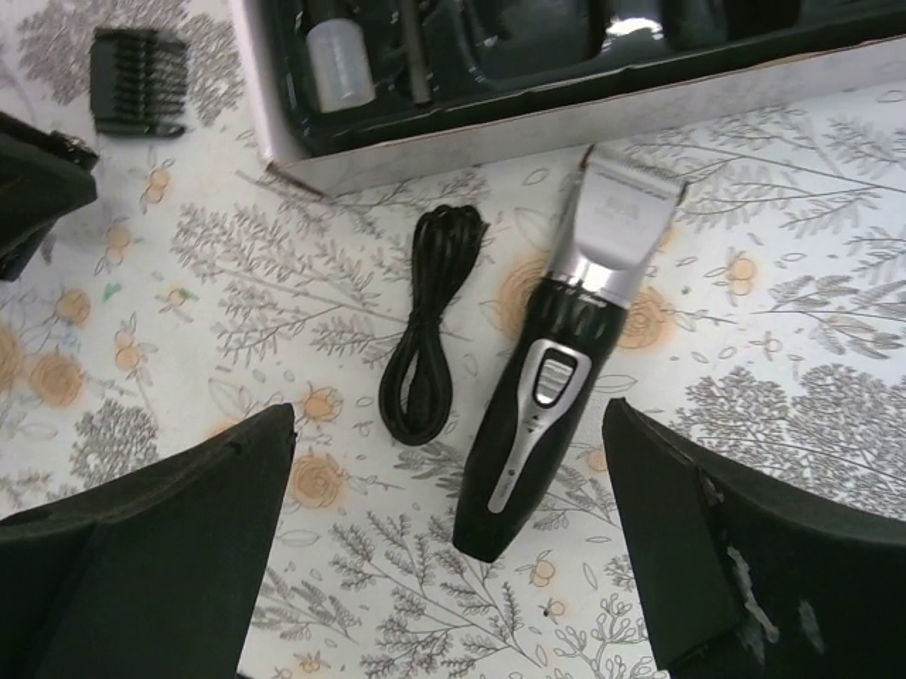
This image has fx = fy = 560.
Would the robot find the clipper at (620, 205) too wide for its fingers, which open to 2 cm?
Yes
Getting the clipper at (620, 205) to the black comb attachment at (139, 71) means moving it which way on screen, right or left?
Left
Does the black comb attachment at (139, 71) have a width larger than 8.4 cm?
No
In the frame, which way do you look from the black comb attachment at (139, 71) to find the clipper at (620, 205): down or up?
Down
